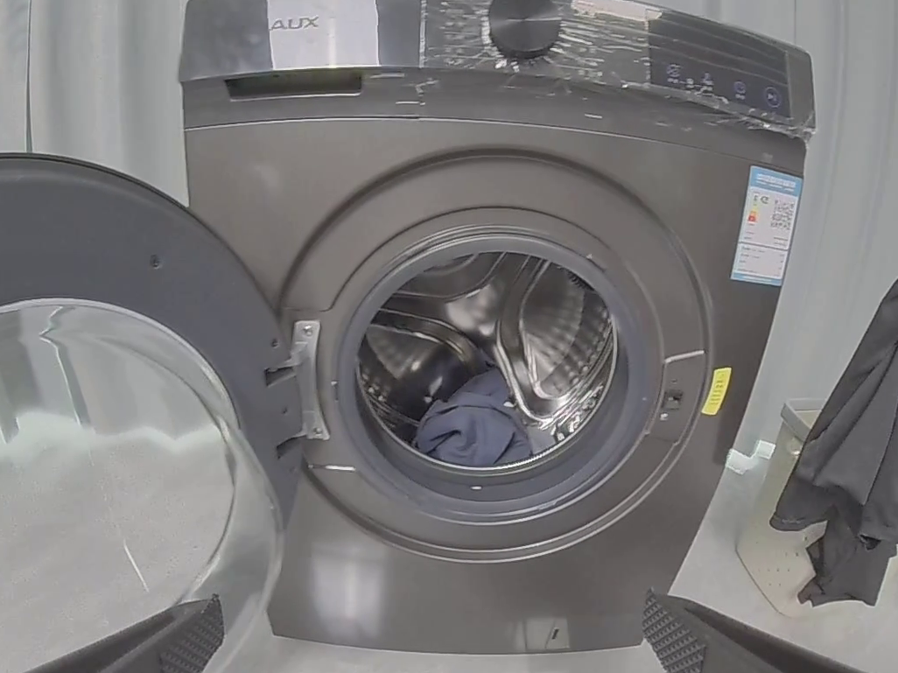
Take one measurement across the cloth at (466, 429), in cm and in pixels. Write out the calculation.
Real span ≈ 10.4 cm
Edge pixels: (452, 393), (482, 466)
Span in the image = √((482 - 452)² + (466 - 393)²) = 79 px
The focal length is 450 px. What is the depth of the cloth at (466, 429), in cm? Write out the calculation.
Depth = focal length × real span / span in the image = 450 × 10.4 / 79 = 59.2 cm
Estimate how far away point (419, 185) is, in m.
0.371
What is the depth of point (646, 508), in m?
0.497
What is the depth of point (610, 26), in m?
0.296
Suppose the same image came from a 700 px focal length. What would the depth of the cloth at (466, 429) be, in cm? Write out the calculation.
Depth = focal length × real span / span in the image = 700 × 10.4 / 79 = 92.2 cm
